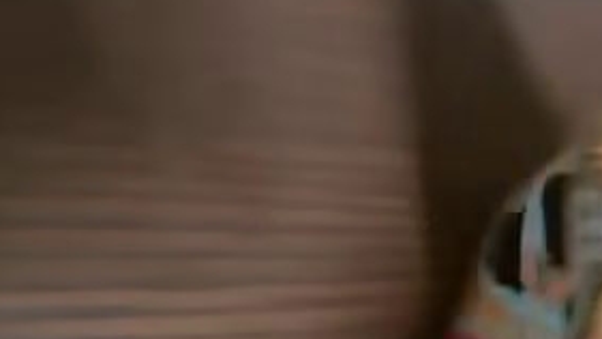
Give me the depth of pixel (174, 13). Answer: Approximately 16.4 centimetres.
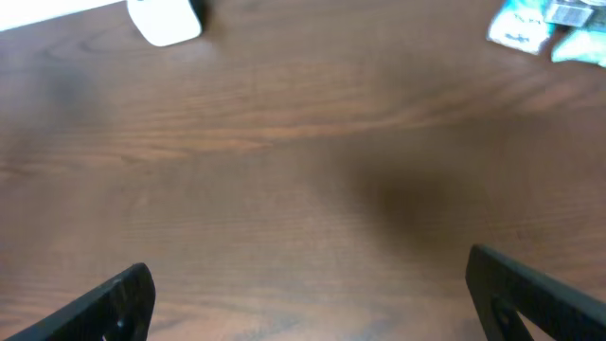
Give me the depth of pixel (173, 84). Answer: Approximately 43.2 centimetres.
